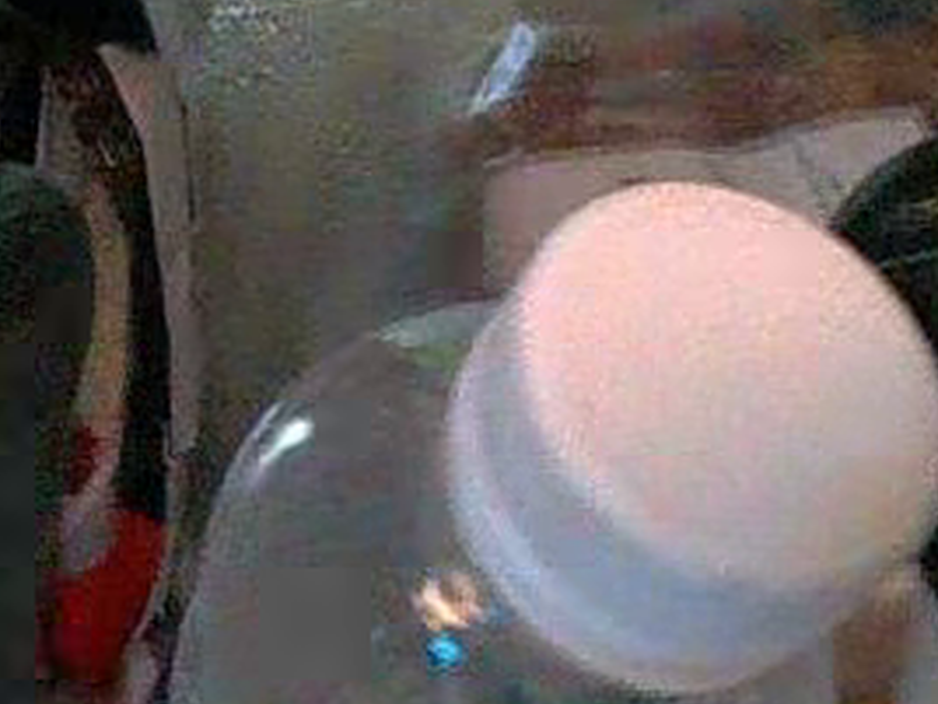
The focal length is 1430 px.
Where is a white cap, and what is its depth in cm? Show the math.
Position in the image: (705, 432)
Edges: (497, 594), (878, 274)
Apparent size = √((878 - 497)² + (594 - 274)²) = 498 px
True size ≈ 2.9 cm
Distance = focal length × true size / apparent size = 1430 × 2.9 / 498 = 8.3 cm
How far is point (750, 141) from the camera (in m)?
0.24
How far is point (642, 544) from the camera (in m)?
0.07
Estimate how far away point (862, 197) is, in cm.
9.8
